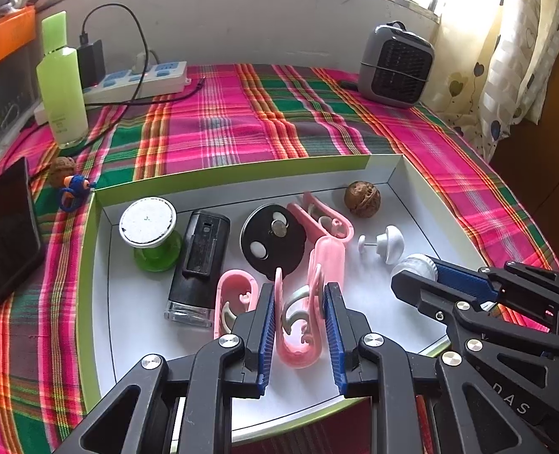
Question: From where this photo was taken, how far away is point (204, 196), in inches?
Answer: Approximately 6.6 inches.

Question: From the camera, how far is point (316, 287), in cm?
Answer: Approximately 12.0 centimetres.

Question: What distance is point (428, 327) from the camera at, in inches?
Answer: Approximately 5.5 inches.

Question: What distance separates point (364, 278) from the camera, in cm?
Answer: Approximately 16.0 centimetres.

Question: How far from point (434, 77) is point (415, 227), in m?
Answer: Approximately 0.597 metres.

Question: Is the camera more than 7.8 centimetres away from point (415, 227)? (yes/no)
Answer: Yes.

